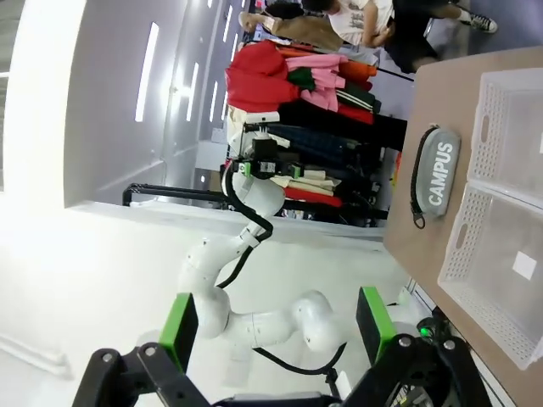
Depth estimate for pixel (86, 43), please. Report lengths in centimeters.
The camera sees pixel (86, 43) at a depth of 161 centimeters.
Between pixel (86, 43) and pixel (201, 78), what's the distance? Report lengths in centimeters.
Pixel (86, 43) and pixel (201, 78) sit about 358 centimeters from each other.
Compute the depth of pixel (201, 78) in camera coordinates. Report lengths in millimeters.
From where the picture was taken, pixel (201, 78) is about 4996 millimeters away.
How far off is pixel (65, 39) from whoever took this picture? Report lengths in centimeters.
In camera coordinates, pixel (65, 39) has a depth of 145 centimeters.
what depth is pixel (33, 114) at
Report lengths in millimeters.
Pixel (33, 114) appears at a camera distance of 1538 millimeters.
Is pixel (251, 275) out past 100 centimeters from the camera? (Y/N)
Y.
